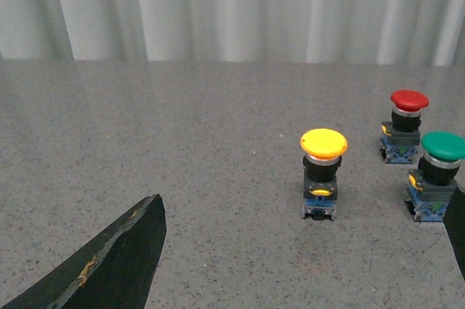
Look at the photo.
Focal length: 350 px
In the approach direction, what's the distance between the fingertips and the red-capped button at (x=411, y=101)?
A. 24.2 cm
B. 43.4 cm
A. 24.2 cm
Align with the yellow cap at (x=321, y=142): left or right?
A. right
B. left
A. right
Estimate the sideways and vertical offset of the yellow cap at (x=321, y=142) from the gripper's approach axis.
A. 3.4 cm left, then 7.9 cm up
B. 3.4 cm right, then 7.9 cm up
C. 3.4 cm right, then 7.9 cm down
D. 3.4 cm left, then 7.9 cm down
C. 3.4 cm right, then 7.9 cm down
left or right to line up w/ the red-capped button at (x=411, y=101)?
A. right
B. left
A. right
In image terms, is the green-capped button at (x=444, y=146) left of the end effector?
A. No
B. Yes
A. No
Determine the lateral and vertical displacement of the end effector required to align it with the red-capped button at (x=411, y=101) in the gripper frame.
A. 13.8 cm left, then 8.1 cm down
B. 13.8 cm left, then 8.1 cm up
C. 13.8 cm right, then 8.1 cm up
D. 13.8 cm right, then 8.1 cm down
D. 13.8 cm right, then 8.1 cm down
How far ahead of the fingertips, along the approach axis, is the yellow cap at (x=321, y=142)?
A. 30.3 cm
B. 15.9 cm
B. 15.9 cm
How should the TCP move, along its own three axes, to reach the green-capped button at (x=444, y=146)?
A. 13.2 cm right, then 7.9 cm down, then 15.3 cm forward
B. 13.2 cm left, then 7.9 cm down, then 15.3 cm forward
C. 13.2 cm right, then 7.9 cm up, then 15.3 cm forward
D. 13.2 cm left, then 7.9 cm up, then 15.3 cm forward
A. 13.2 cm right, then 7.9 cm down, then 15.3 cm forward
